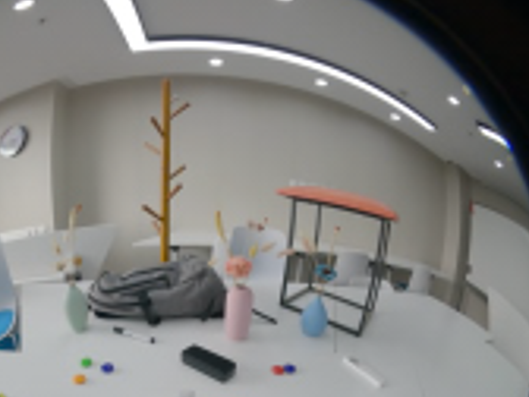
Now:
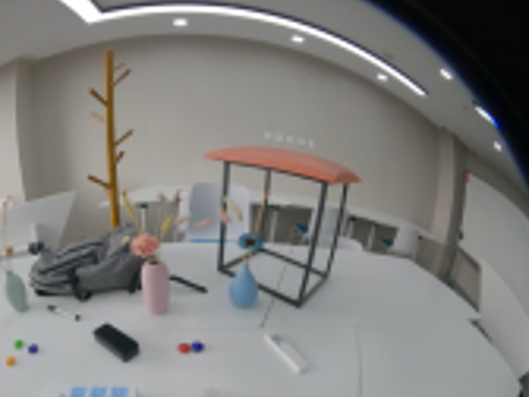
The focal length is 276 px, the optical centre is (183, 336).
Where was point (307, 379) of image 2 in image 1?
[385, 394]
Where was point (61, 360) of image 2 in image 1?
[146, 380]
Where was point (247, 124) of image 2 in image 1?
[273, 171]
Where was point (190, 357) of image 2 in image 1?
[285, 378]
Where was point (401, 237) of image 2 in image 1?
[416, 278]
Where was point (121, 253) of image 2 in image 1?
[196, 279]
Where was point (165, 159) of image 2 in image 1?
[195, 204]
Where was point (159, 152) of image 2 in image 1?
[190, 197]
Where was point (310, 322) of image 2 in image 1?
[372, 349]
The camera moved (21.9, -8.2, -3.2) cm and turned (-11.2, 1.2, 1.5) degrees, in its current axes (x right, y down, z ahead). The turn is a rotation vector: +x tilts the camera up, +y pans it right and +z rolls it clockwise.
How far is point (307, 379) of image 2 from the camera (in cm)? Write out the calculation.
In image 1: (385, 394)
Lens distortion: too large to triangulate
Depth ≈ 61.3 cm
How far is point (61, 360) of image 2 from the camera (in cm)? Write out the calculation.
In image 1: (146, 380)
Lens distortion: too large to triangulate
Depth ≈ 66.3 cm
